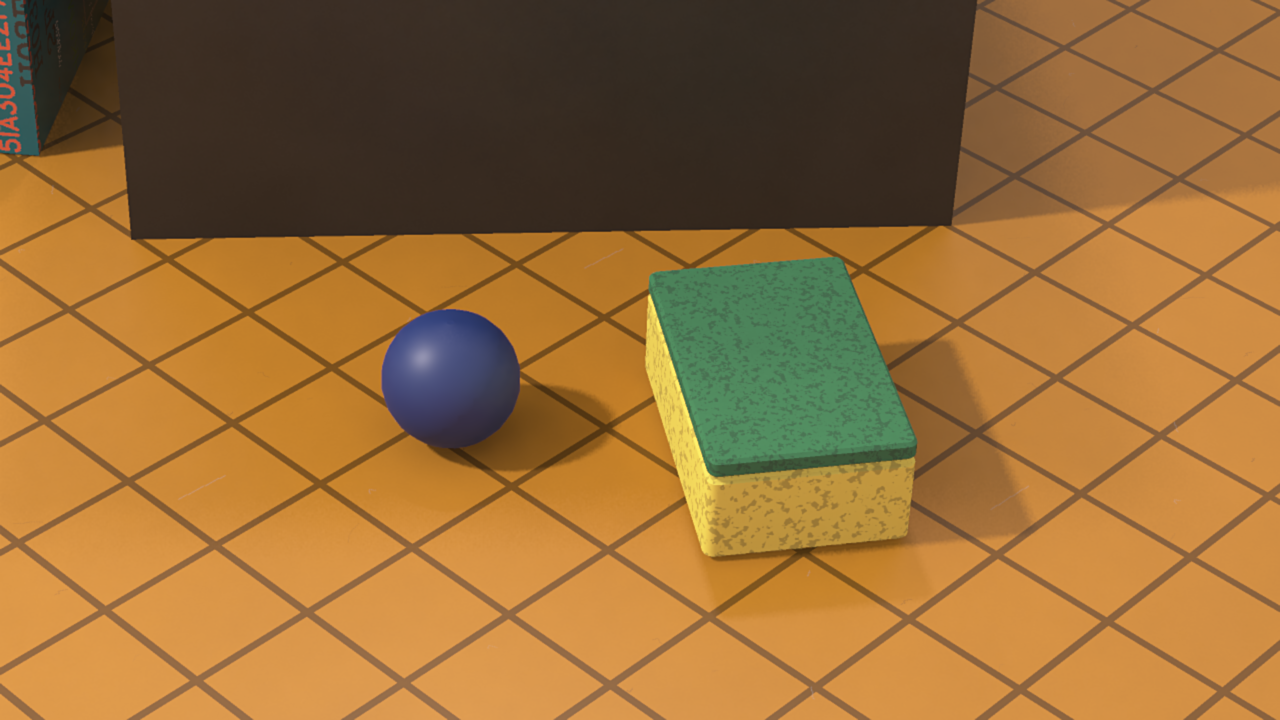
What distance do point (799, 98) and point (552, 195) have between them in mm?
83

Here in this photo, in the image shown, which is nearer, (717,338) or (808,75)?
(717,338)

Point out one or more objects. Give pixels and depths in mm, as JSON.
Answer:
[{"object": "sponge", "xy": [778, 407], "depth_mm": 842}]

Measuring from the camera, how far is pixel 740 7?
922mm

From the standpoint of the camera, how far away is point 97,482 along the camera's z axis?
0.86 metres

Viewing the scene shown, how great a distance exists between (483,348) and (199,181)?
0.14m

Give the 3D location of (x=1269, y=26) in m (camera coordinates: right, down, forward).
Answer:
(0.223, -0.118, 1.083)

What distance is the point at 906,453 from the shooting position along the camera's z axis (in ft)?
2.73

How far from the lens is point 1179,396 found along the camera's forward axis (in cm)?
91.0

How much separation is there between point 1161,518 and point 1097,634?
5.5cm

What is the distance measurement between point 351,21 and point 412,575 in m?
0.18

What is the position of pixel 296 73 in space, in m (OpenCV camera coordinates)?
(-0.104, -0.087, 0.925)

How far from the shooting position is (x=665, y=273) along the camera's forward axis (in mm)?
891

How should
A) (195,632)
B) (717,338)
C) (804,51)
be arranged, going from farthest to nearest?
(804,51)
(717,338)
(195,632)

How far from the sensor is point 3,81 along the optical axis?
0.97m

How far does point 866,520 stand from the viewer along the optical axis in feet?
2.77

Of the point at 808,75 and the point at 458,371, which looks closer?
the point at 458,371

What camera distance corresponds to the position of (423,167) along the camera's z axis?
3.113ft
